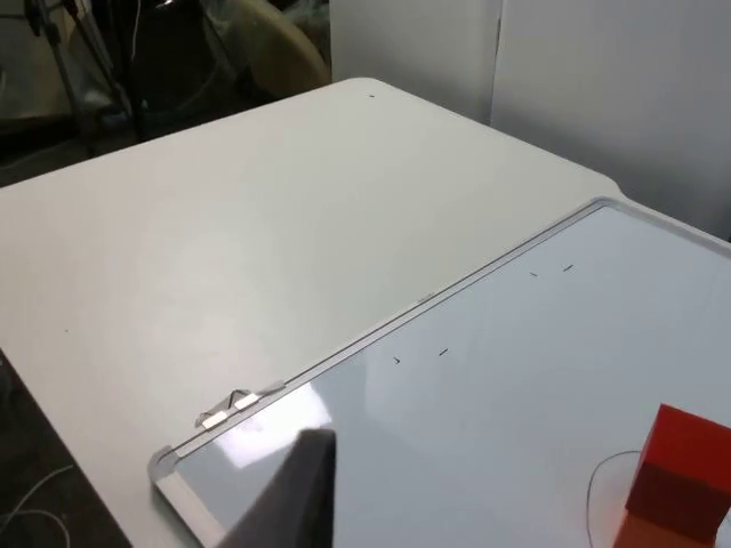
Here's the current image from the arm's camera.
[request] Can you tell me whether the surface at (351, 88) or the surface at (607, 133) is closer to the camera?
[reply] surface at (607, 133)
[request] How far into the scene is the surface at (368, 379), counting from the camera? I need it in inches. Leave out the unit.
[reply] 23.4
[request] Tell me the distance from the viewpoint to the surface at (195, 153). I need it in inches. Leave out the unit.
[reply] 37.3
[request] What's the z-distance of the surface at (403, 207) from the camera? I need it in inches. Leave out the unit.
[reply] 32.7
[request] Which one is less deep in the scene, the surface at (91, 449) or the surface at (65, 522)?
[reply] surface at (91, 449)
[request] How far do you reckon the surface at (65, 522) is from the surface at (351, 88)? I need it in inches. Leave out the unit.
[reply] 36.7
